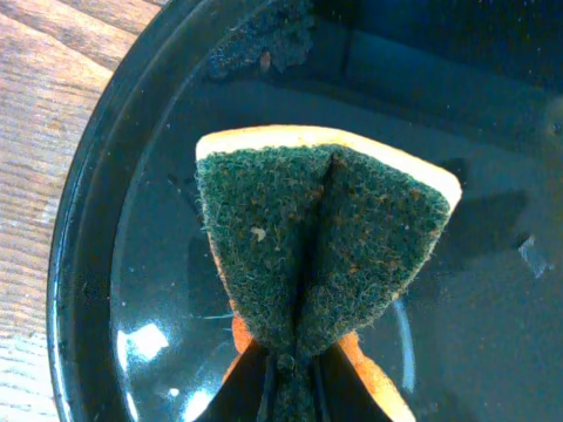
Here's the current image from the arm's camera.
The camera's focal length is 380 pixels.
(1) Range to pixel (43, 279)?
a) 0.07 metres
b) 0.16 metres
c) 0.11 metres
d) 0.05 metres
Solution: b)
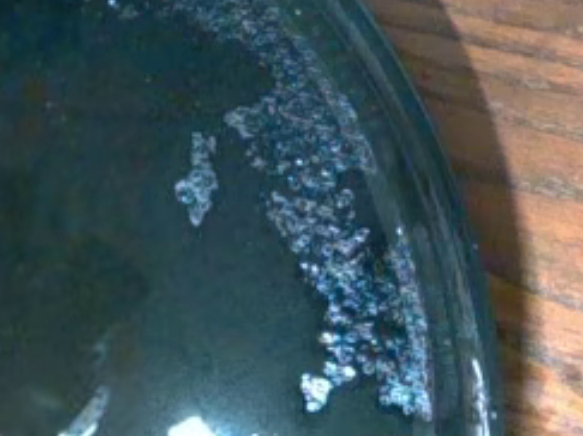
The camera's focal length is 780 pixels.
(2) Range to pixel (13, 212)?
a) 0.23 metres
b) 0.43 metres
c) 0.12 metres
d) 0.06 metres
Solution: a)
